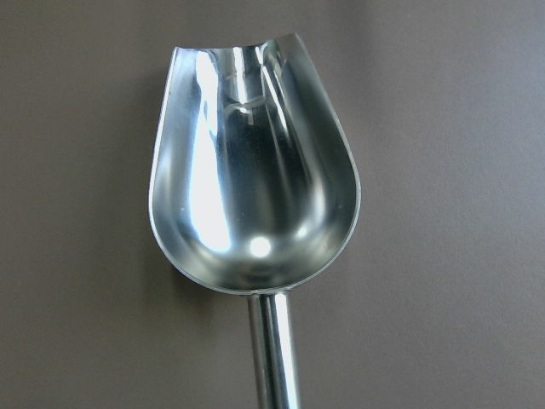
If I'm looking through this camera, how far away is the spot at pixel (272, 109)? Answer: It's 210 millimeters away.
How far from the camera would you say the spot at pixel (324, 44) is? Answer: It's about 235 millimeters away.
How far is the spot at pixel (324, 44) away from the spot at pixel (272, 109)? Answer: Straight line: 60 millimeters.
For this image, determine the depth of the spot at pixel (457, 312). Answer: Around 211 millimeters.
